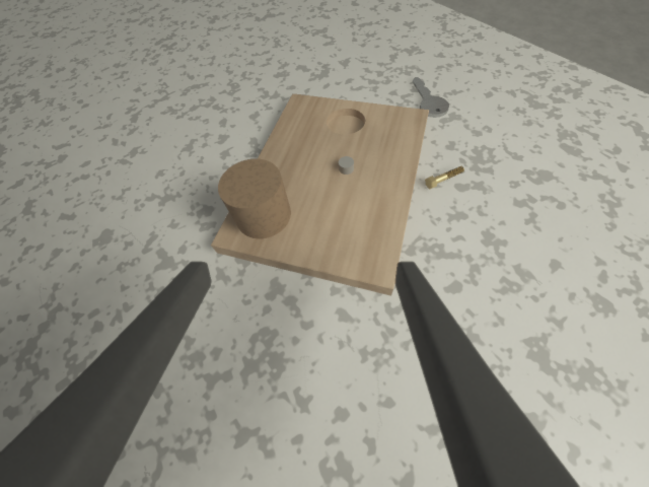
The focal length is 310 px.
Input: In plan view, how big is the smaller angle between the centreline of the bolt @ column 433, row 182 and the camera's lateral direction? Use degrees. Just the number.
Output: 25
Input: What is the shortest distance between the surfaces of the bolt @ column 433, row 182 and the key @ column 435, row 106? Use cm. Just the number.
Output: 5.7
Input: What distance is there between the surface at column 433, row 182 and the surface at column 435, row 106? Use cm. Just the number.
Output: 8.3
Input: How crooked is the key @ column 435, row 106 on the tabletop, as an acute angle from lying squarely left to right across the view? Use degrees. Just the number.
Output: 86
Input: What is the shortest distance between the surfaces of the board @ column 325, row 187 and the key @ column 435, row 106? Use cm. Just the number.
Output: 0.6
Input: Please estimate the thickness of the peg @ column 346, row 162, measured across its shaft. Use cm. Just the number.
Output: 1.0
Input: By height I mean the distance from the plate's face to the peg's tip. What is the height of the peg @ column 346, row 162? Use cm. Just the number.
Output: 0.6
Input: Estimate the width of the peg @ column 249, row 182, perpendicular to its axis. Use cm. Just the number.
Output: 3.5
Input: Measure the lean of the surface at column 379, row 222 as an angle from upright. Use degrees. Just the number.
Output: 90
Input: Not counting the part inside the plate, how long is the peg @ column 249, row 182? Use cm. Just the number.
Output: 3.1
